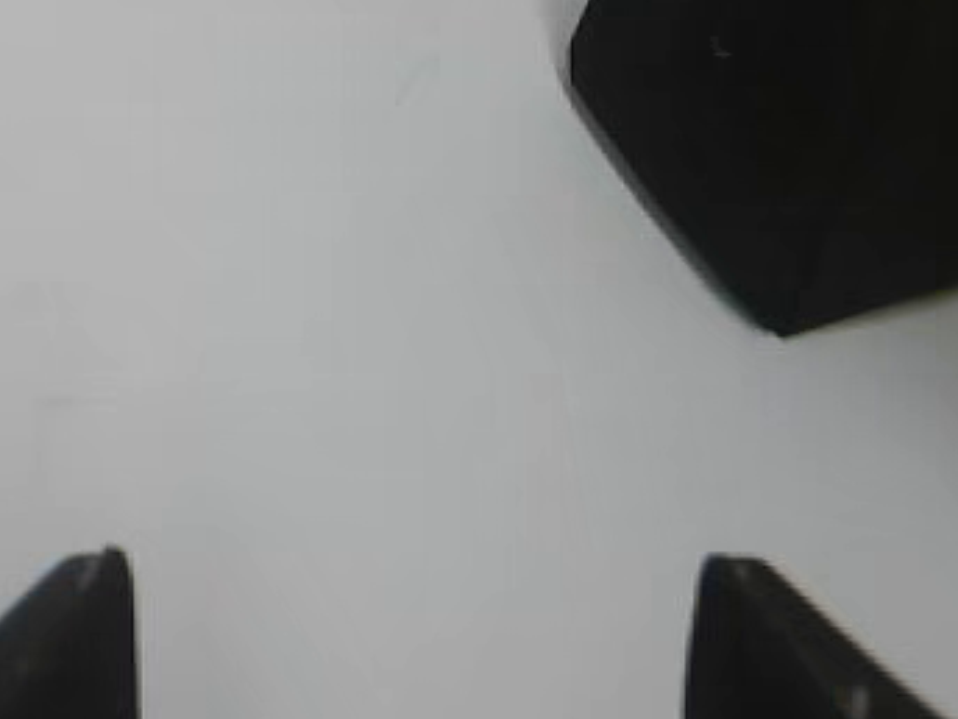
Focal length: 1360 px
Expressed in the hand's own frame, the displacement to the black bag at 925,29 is 5.7 in right, 0.2 in up and 11.3 in forward.
